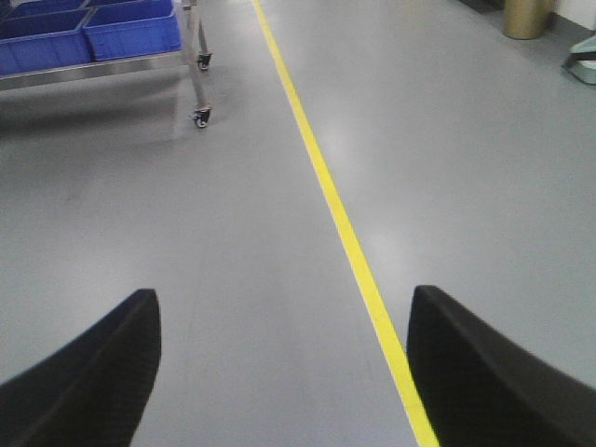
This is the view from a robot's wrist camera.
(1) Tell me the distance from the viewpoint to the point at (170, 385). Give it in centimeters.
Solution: around 124.4 centimeters
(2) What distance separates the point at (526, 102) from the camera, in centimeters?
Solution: around 220.7 centimeters
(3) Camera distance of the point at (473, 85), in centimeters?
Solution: around 239.6 centimeters
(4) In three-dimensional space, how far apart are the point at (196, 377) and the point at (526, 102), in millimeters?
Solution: around 1930 millimeters
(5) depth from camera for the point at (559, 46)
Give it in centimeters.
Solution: around 266.9 centimeters
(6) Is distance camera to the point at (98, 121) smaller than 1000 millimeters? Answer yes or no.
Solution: no
